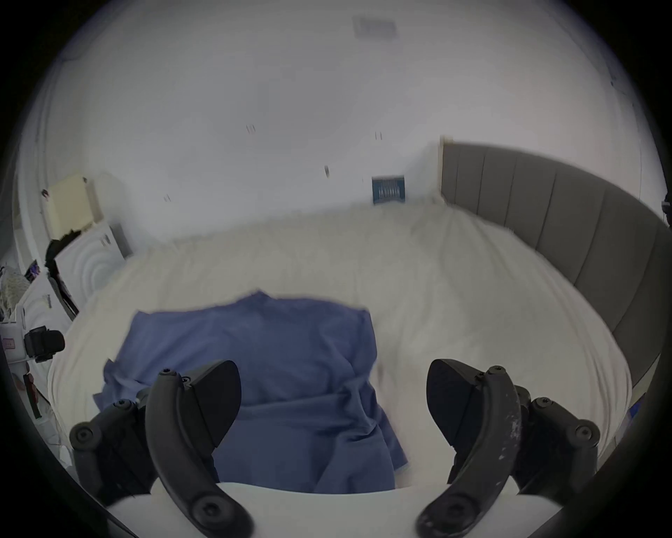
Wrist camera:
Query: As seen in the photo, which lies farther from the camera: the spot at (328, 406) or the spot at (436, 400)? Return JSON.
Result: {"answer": "spot at (328, 406)"}
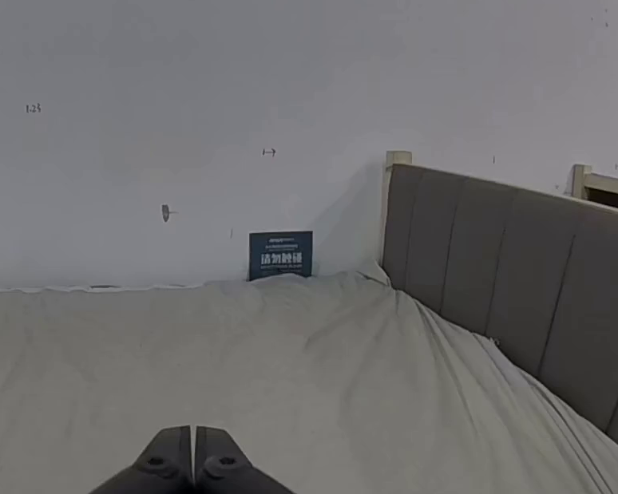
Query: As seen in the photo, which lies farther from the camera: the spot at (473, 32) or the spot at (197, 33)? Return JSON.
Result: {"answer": "spot at (473, 32)"}
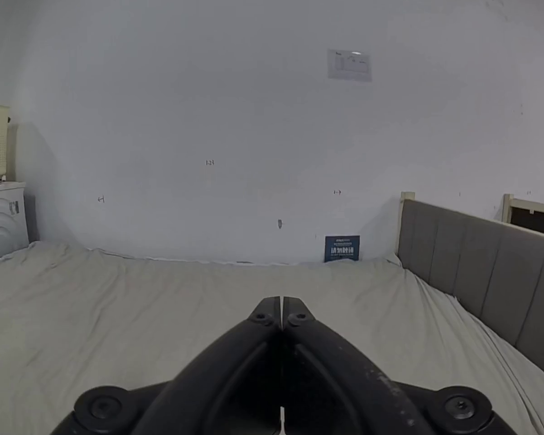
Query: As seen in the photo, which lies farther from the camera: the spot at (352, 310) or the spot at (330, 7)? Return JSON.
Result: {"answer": "spot at (330, 7)"}
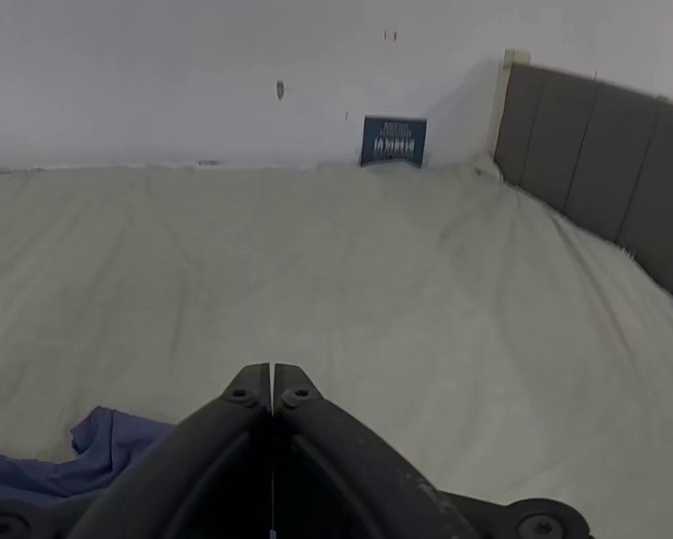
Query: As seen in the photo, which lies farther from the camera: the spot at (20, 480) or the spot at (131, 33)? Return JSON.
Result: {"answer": "spot at (131, 33)"}
